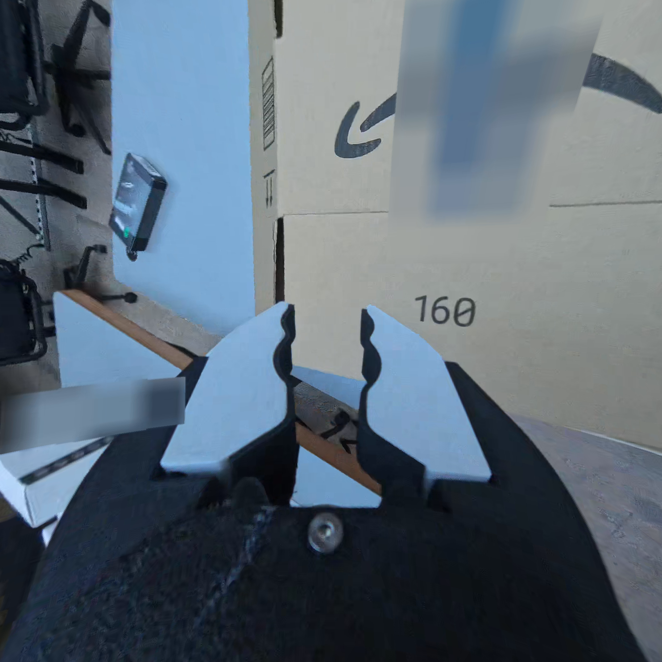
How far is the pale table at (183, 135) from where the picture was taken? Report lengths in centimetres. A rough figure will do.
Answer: 46 centimetres or so.
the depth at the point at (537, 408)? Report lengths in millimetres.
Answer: Looks like 201 millimetres.
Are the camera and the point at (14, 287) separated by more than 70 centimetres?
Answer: Yes.
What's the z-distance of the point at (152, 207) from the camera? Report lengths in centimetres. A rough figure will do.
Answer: Looks like 50 centimetres.
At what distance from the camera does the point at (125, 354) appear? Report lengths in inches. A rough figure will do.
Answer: That's 19 inches.
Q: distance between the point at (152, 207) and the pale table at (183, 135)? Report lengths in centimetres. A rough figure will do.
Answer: 13 centimetres or so.
